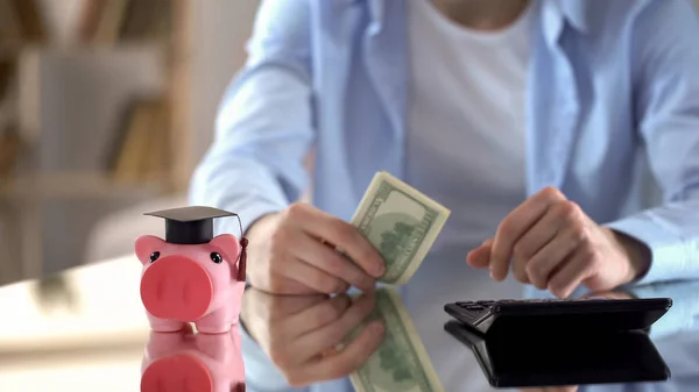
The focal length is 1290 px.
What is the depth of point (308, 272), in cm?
111.0
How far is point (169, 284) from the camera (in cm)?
91.9
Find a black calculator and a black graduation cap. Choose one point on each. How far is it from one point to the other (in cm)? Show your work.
Black calculator: at (558, 313), depth ~ 85.2 cm
Black graduation cap: at (198, 228), depth ~ 93.1 cm
Offset across the image ~ 25.2 cm
Depth offset = 93.1 - 85.2 = 7.9 cm
Total distance = sqrt(offset across the image**2 + depth offset**2) = sqrt(25.2**2 + 7.9**2) = 26.4 cm
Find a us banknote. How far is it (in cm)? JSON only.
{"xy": [399, 225], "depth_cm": 111.5}
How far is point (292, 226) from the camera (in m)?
1.133
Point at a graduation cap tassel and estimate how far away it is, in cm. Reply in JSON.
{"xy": [241, 254], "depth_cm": 95.7}
